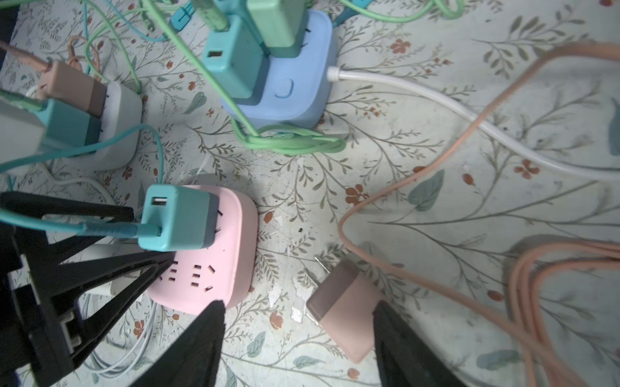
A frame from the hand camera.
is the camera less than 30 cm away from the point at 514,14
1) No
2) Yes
2)
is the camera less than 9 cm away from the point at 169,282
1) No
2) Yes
1)
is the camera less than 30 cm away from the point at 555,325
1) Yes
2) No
1)
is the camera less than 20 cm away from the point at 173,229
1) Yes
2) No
1)
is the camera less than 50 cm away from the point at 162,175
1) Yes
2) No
1)
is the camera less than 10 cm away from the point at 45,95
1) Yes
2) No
2)
